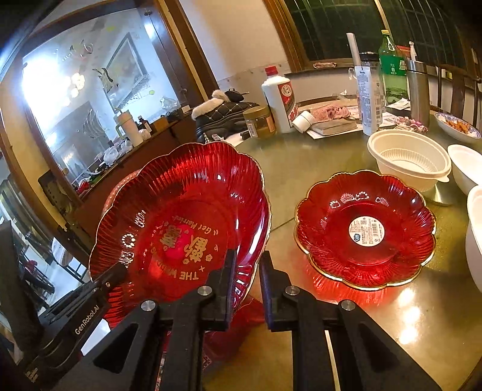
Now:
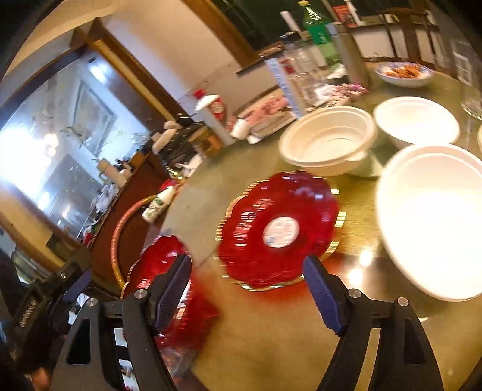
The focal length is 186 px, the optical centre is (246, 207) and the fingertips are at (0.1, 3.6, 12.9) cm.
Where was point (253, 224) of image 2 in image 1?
[337, 214]
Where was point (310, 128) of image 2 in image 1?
[387, 142]
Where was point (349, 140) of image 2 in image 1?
[416, 164]
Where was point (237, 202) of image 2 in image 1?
[319, 186]
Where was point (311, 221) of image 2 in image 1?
[403, 230]
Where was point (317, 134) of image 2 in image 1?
[389, 150]
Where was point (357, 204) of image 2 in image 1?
[436, 224]
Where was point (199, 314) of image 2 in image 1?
[246, 315]
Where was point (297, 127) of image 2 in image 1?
[378, 136]
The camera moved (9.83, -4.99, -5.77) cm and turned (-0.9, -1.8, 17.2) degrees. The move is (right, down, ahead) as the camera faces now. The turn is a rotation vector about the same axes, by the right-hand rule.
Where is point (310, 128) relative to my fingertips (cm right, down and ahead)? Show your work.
Match in image 1: (387, 142)
Lens distortion: too large to triangulate
Depth by eye ≈ 28.4 cm
Right of the camera ≈ 11.1 cm
Down from the camera ≈ -13.5 cm
From the fingertips = (right, down, depth) - fingertips = (11.1, -13.5, 28.4) - (0.1, 3.6, 12.9) = (11.0, -17.1, 15.5) cm
Between the fingers? no
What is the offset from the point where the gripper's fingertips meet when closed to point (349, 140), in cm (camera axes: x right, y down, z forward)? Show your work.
Match in image 1: (416, 164)
Lens distortion: too large to triangulate
Depth by eye ≈ 25.5 cm
Right of the camera ≈ 17.0 cm
Down from the camera ≈ -11.0 cm
From the fingertips = (right, down, depth) - fingertips = (17.0, -11.0, 25.5) - (0.1, 3.6, 12.9) = (16.9, -14.6, 12.6) cm
Between the fingers? no
